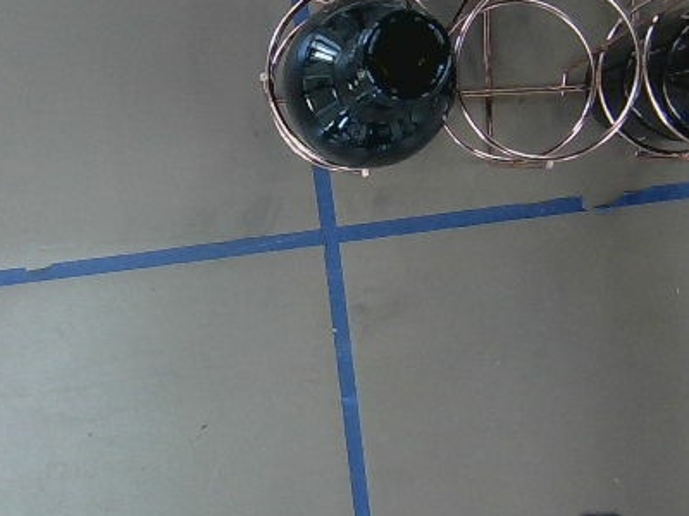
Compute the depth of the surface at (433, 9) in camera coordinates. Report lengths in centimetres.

47.8

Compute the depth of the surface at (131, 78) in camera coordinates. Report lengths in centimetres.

47.2

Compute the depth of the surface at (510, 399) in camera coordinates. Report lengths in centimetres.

50.6

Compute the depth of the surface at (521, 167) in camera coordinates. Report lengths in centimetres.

49.1

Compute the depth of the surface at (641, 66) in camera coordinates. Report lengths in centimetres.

38.0

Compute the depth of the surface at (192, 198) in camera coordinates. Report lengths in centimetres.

48.2

